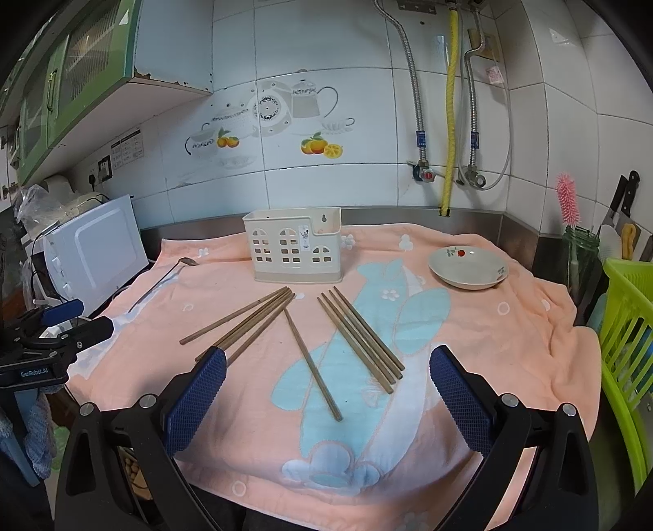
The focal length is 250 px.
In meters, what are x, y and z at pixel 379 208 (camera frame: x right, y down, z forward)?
(0.130, -0.166, 0.583)

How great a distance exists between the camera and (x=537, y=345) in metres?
0.275

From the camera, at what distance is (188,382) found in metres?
0.076

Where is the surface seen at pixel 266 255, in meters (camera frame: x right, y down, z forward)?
(-0.122, -0.046, 0.505)

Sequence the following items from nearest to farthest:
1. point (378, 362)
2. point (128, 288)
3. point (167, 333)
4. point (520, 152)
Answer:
point (378, 362)
point (167, 333)
point (520, 152)
point (128, 288)

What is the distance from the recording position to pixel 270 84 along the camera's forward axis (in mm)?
467

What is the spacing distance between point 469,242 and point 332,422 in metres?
0.526

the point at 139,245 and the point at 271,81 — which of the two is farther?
the point at 139,245

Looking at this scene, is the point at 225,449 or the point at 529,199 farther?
the point at 529,199

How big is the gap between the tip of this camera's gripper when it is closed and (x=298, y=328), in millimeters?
277

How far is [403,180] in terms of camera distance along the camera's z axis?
564 millimetres

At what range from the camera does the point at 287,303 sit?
0.458 metres

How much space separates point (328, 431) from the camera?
237 millimetres

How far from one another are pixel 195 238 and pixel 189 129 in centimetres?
32.3

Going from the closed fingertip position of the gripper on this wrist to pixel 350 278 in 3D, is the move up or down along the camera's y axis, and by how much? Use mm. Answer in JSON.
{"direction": "up", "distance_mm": 35}

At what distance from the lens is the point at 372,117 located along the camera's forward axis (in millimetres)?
495

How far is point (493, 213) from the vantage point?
54.5cm

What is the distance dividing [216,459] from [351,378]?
19.5 cm

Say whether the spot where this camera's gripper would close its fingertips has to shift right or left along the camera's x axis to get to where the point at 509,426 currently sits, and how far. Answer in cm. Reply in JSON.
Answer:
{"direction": "right", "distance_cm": 5.4}

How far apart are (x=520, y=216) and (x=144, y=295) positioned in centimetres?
96.0

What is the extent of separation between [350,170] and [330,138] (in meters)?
0.094

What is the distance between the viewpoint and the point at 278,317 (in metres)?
0.426

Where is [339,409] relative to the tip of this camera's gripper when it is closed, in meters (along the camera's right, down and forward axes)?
(0.014, 0.116, 0.134)

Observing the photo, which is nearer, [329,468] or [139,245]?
[329,468]

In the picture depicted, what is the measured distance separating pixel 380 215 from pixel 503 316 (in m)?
0.365

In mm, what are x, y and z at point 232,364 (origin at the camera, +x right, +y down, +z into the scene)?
(-136, 125, 332)

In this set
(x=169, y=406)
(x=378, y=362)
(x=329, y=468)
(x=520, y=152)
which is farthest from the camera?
(x=520, y=152)
